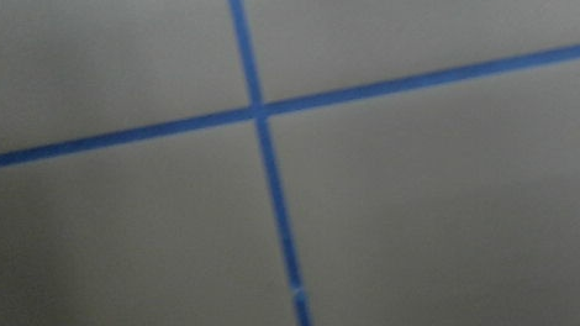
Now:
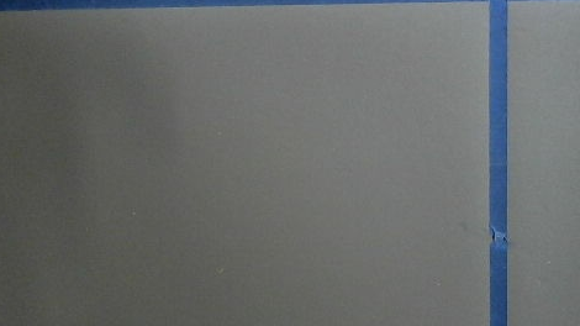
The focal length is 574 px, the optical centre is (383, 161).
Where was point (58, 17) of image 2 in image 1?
out of view
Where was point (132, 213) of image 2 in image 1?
[37, 308]
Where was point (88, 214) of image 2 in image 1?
[8, 313]
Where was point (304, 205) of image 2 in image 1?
[151, 287]
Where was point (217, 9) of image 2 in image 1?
[67, 157]
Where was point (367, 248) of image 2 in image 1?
[202, 312]
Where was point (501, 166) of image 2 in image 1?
[287, 237]
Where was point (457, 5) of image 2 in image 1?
[231, 126]
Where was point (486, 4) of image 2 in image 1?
[253, 121]
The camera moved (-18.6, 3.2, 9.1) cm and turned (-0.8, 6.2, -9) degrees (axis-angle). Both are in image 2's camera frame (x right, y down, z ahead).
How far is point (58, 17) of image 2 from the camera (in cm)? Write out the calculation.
Same point in image 1: out of view, so can't triangulate
Depth by eye ≈ 30.5 cm
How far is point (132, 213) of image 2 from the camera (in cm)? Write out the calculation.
Same point in image 1: (37, 308)
Lens distortion: small
Without the rotation = (37, 308) rotated by (0.8, -6.2, 9) degrees = (-73, 246)
Parallax in x = -73 − 132 = -205 px
Pixels from centre = -73 − 383 = -456 px
Depth = (focal length × move right − pixels from centre × move ahead) ÷ parallax = (574 × (-18.6) − (-456) × 9.1) ÷ (-205) = (-10676.4 − (-4149.6)) ÷ (-205) = -6526.8 ÷ (-205) = 31.8 cm
